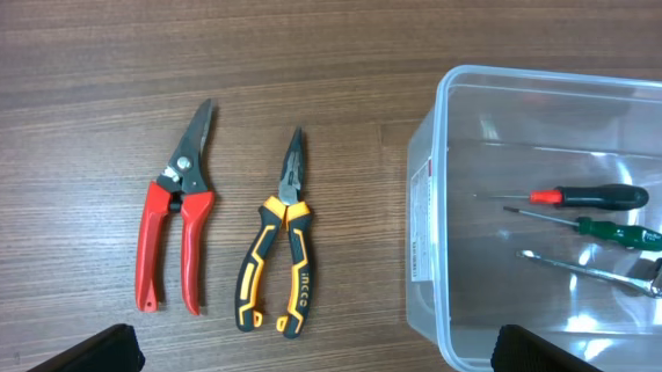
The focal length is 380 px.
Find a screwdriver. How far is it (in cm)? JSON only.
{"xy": [611, 196], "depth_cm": 31.4}
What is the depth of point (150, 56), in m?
0.322
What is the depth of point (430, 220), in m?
0.217
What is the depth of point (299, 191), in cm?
29.9
